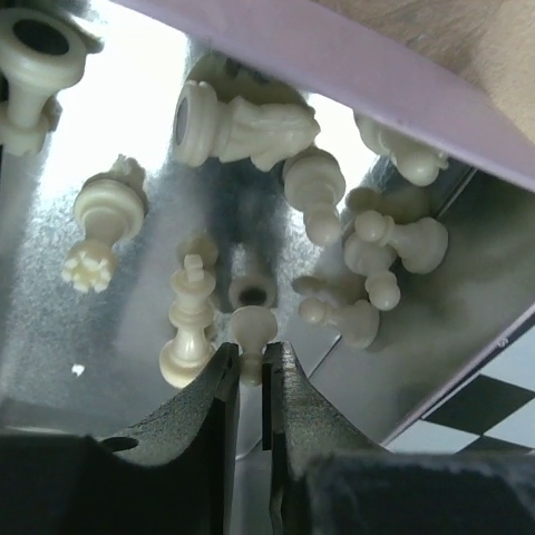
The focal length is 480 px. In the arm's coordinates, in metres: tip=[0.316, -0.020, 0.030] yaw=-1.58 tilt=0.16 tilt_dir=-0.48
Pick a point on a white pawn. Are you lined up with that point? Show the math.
White pawn: pixel (37, 50)
Where the gripper would land: (258, 313)
Gap right in the picture ≈ -0.040 m
Gap up in the picture ≈ 0.089 m
Picture right, in the arm's axes = (cos(yaw), sin(yaw)) = (cos(-1.58), sin(-1.58)) = (-0.009, -1.000)
Picture up, in the arm's axes = (-sin(yaw), cos(yaw)) = (1.000, -0.009)
Move = gap right × picture right + gap up × picture up = -0.040 × (-0.009, -1.000) + 0.089 × (1.000, -0.009) = (0.089, 0.039) m
New position = tip + move = (0.316, -0.020) + (0.089, 0.039) = (0.405, 0.019) m
Length of the move = √(0.089² + 0.039²) = 0.097 m
Lined up (within 0.02 m)? 0.097 ≥ 0.02, so no
